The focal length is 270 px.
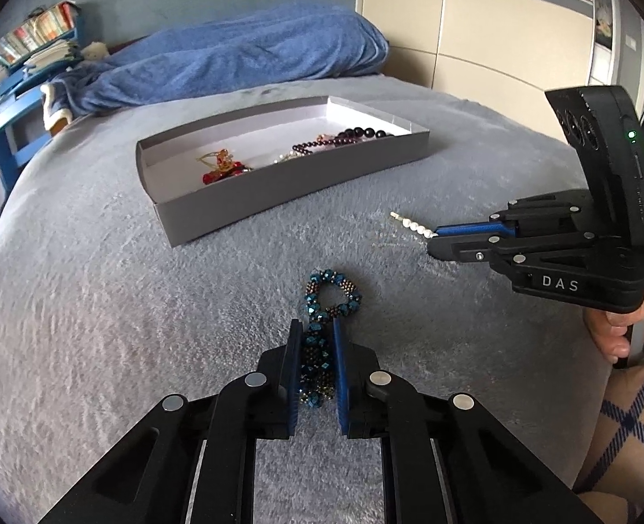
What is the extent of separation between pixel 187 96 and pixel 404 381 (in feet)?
3.265

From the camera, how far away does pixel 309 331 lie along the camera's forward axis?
0.405ft

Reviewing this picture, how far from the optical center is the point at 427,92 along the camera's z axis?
0.729m

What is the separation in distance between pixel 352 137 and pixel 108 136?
527 millimetres

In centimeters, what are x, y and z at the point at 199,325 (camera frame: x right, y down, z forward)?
(-6.3, 3.3, 12.6)

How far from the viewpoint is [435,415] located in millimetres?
62

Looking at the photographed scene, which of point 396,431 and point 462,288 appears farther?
point 462,288

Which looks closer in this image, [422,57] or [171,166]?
[171,166]

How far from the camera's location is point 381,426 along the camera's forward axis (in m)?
0.061

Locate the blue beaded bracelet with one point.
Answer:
(326,318)

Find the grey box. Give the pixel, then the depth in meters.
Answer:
(249, 199), 0.180 meters

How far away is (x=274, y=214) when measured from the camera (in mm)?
195

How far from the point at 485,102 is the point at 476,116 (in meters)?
0.845

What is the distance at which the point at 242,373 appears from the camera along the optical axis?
0.109 meters

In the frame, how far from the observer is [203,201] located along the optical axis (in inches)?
6.16

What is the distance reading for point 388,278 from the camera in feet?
0.503

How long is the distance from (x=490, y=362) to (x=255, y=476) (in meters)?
0.119

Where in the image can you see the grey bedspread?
(99, 322)

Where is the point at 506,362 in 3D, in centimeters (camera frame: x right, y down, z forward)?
(9.6, 5.2, 11.0)

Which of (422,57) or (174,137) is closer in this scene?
(174,137)
